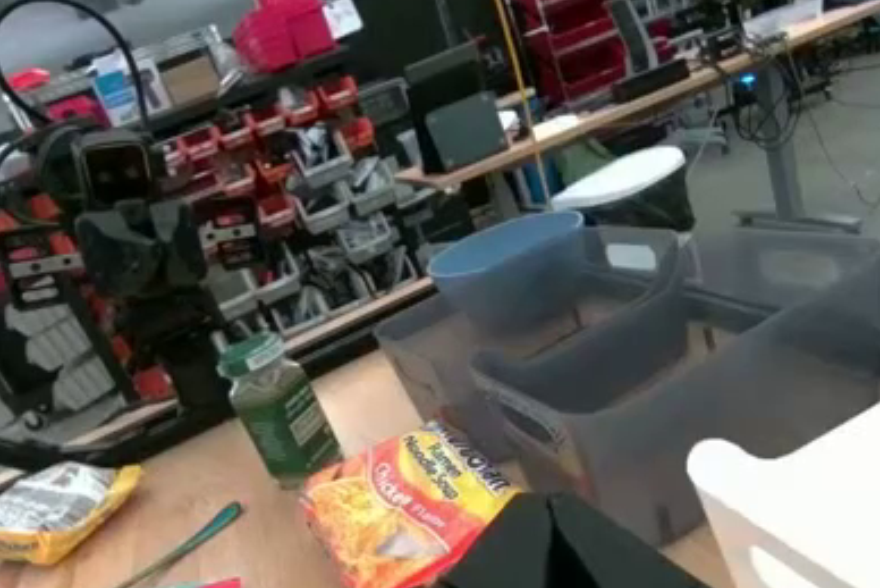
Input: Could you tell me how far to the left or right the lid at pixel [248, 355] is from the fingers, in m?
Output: 0.16 m left
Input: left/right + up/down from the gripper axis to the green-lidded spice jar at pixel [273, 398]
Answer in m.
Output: 0.14 m left; 0.12 m down
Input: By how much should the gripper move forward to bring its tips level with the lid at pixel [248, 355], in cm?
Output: around 37 cm
